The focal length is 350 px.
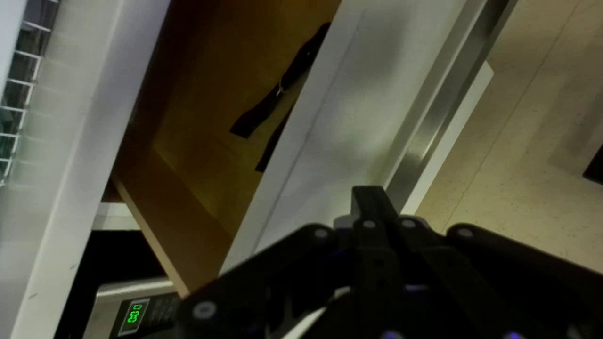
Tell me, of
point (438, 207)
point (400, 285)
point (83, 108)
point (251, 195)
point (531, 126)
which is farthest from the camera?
point (438, 207)

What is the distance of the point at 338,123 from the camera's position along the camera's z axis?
7.89 inches

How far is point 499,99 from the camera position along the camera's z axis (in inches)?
33.95

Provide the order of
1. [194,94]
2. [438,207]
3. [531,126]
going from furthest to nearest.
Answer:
[438,207] → [531,126] → [194,94]

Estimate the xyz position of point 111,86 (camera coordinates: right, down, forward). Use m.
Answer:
(-0.173, -0.076, 0.311)

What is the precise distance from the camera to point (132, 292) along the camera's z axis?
49.9cm

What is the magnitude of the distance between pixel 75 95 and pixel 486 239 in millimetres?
369

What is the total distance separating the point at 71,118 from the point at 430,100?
322mm

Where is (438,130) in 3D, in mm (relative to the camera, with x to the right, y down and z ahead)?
(87, -26, 224)

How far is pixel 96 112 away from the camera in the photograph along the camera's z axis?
1.024 feet

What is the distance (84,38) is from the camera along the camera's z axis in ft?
1.112

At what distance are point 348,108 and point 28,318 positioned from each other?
0.394 meters

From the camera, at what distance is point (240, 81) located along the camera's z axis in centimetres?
43.2

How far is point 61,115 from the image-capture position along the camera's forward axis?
0.356 metres

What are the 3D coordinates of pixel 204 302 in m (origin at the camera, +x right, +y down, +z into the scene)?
(-0.025, 0.034, 0.088)

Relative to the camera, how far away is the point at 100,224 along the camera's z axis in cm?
40.8

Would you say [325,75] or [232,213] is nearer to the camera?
[325,75]

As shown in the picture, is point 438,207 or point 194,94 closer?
point 194,94

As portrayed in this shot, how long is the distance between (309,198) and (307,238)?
0.100 m

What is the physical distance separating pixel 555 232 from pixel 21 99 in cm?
98.0

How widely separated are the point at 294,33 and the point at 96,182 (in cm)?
25.5

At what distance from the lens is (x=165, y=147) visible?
54.3 cm

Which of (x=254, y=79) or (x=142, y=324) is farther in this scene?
(x=142, y=324)
